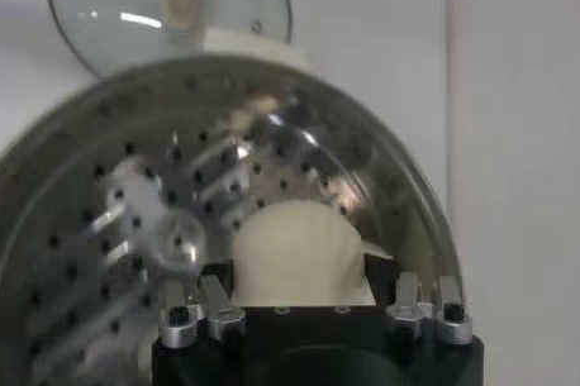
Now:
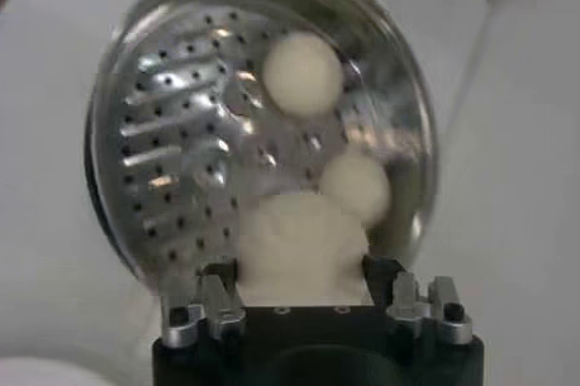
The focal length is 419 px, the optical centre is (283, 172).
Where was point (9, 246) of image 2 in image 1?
out of view
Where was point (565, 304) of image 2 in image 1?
out of view
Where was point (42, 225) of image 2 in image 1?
out of view
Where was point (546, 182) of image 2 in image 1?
out of view
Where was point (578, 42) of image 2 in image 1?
out of view
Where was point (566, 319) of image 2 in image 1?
out of view
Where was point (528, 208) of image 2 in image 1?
out of view
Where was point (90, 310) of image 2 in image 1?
out of view
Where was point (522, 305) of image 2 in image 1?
out of view
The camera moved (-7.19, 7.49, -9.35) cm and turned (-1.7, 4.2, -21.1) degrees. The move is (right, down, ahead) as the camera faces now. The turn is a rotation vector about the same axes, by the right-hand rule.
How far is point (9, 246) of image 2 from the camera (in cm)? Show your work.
Same point in image 1: out of view, so can't triangulate
Estimated depth: about 41.4 cm
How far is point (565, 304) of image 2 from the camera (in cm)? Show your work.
Same point in image 1: out of view, so can't triangulate
Estimated depth: about 42.9 cm
